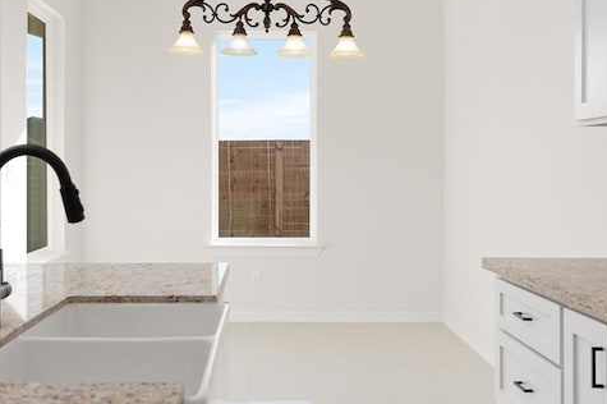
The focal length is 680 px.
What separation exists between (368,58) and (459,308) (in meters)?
2.11

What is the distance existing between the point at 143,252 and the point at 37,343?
422cm

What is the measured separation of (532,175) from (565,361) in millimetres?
1981

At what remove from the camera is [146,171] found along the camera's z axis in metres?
5.57

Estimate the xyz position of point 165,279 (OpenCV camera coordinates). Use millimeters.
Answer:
(-427, 239, 2101)

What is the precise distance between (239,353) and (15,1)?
2.67 meters

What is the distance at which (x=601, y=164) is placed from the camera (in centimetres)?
303

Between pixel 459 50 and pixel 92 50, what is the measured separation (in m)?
2.93

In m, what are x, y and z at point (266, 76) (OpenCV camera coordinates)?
(-0.31, -1.07, 5.74)

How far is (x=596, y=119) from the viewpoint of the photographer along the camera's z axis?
2.46 meters

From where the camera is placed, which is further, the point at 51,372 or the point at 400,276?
the point at 400,276

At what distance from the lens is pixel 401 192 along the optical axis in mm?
5666

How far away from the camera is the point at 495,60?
442cm

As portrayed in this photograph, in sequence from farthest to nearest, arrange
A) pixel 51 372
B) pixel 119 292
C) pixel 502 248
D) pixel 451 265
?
pixel 451 265 → pixel 502 248 → pixel 119 292 → pixel 51 372

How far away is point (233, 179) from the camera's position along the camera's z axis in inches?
227

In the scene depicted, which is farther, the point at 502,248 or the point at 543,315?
the point at 502,248

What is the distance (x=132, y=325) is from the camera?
1847 mm

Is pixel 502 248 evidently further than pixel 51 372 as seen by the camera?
Yes

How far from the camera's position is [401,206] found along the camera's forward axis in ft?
18.6

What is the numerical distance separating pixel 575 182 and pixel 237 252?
3.04m

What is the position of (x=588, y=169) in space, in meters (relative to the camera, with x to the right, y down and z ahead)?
(1.28, -0.15, 3.15)

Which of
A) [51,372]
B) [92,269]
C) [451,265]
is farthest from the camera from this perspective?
[451,265]

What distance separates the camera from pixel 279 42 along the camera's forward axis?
225 inches
